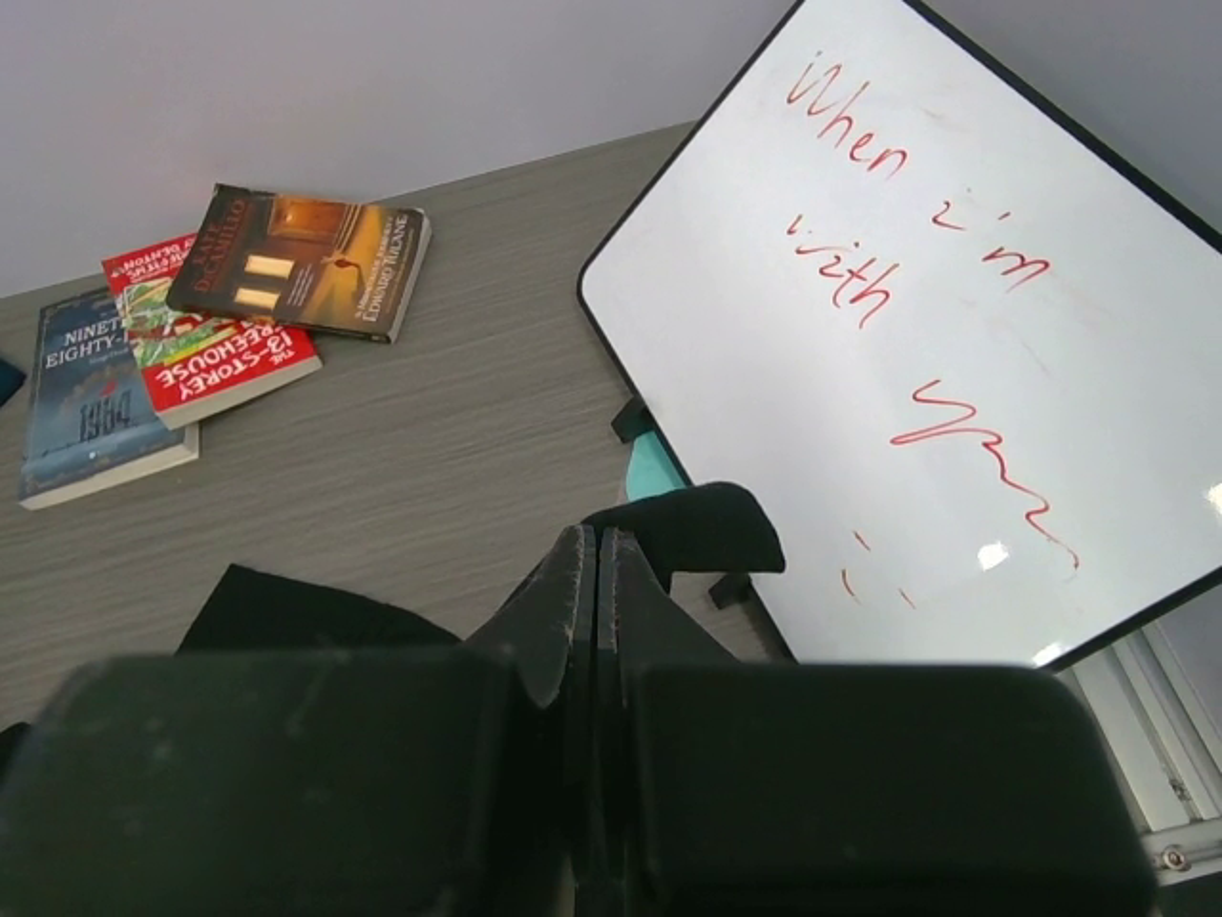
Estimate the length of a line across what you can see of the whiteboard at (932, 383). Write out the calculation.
True size ≈ 29.5 cm
Edges: (760, 596), (1113, 160)
Size in pixels = sqrt((1113 - 760)^2 + (596 - 160)^2) = 561 px
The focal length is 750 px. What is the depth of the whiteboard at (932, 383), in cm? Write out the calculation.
Depth = focal length * true size / size in pixels = 750 * 29.5 / 561 = 39.4 cm
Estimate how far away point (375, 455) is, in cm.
58.5
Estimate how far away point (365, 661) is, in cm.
3.5
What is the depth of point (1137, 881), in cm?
3.0
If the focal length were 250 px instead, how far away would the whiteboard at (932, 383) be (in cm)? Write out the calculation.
Depth = focal length * true size / size in pixels = 250 * 29.5 / 561 = 13.1 cm
